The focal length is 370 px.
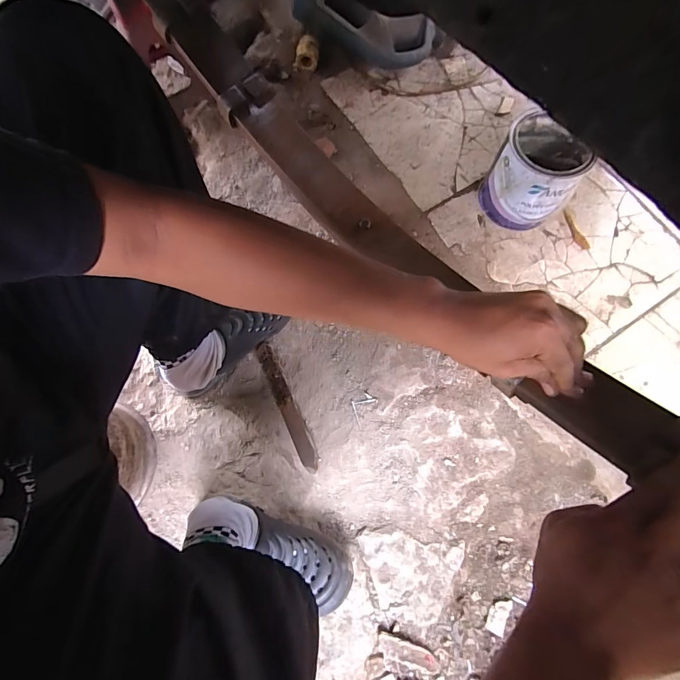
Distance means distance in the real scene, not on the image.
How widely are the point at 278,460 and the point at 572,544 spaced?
47.6cm

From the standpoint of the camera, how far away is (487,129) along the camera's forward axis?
826 mm

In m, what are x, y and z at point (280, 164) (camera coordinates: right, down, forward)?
(-0.081, -0.239, 0.504)

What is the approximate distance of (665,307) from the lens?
2.314ft

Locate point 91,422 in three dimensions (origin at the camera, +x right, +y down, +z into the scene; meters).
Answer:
(-0.288, 0.096, 0.428)

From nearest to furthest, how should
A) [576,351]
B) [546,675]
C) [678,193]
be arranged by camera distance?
[678,193], [546,675], [576,351]

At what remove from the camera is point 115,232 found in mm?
263

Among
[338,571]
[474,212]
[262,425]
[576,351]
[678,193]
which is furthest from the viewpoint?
[474,212]

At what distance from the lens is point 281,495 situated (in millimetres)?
626

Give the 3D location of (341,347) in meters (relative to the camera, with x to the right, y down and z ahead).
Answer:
(0.004, 0.013, 0.690)

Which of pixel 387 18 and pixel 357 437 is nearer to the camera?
pixel 357 437

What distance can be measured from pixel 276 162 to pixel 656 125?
44.6 cm

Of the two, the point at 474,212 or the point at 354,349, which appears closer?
the point at 354,349

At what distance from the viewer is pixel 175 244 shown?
28.6cm

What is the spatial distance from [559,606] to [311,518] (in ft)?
1.412

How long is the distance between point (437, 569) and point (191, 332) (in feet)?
1.729

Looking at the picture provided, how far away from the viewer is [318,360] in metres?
0.685

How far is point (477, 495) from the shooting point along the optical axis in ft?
2.018

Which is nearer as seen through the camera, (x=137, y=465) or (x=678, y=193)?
(x=678, y=193)

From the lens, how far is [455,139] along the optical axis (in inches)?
32.20

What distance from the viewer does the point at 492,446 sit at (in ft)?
2.050

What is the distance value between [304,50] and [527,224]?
60.5cm

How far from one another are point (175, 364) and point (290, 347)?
197 millimetres
